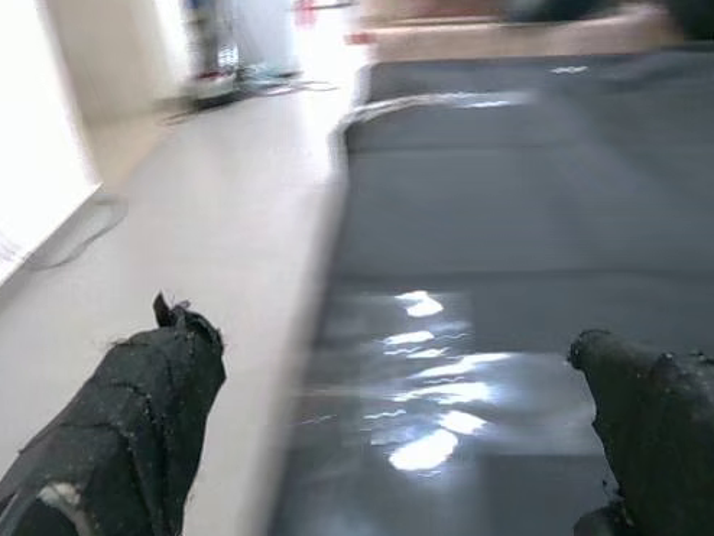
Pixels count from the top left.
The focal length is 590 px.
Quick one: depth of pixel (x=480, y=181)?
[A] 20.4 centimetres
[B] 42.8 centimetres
B
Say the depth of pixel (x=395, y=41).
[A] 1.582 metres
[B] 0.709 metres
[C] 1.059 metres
C
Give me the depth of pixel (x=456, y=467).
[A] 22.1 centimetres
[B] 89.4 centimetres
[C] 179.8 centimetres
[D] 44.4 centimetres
A
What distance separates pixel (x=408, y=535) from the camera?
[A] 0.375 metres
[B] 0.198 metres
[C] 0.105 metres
B
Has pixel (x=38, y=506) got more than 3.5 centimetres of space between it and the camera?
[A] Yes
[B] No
A
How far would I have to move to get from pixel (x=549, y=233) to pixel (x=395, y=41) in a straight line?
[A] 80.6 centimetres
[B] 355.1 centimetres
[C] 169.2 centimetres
A
